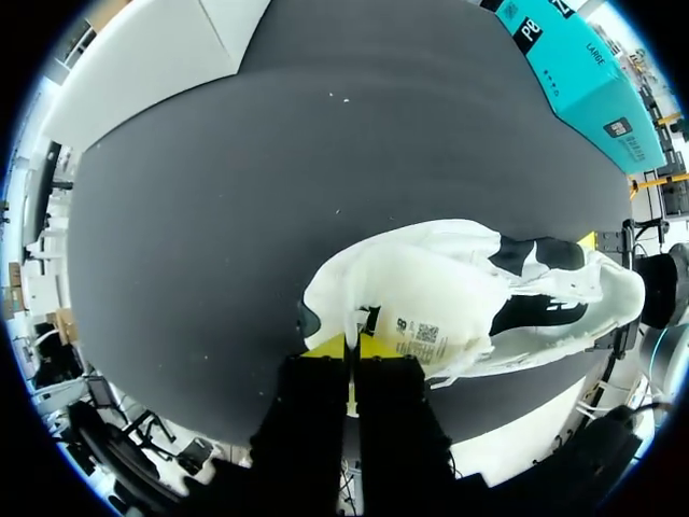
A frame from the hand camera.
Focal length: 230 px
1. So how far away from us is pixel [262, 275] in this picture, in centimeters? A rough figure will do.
16 centimeters
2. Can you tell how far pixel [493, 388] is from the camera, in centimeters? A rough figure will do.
17 centimeters
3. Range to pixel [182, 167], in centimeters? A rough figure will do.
16 centimeters
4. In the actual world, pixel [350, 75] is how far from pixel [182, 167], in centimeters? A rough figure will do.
18 centimeters
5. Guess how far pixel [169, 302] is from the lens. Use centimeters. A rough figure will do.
15 centimeters
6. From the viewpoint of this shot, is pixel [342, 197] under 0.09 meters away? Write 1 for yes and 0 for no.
0
